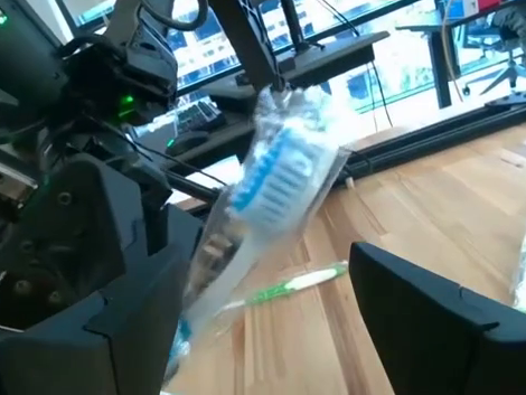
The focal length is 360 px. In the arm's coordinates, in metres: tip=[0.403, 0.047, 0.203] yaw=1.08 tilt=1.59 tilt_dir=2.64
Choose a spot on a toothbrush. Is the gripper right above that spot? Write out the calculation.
Toothbrush: at (315, 278)
Where the gripper would land: (273, 254)
Error right in the image: about 0.006 m
Error up in the image: about 0.262 m, ignoring height (the point only appears below the landing spot because of the viewpoint)
Image right, in the arm's axes = (cos(yaw), sin(yaw)) = (cos(1.08), sin(1.08)) = (0.471, 0.882)
Image up, in the arm's axes = (-sin(yaw), cos(yaw)) = (-0.882, 0.471)
Move = error right * image right + error up * image up = 0.006 * (0.471, 0.882) + 0.262 * (-0.882, 0.471) = (-0.228, 0.129) m
Target = tip + move = (0.403, 0.047) + (-0.228, 0.129) = (0.175, 0.176) m
Length of the move = sqrt((-0.228)^2 + 0.129^2) = 0.262 m
Lined up (within 0.02 m)? 0.262 >= 0.02, so no
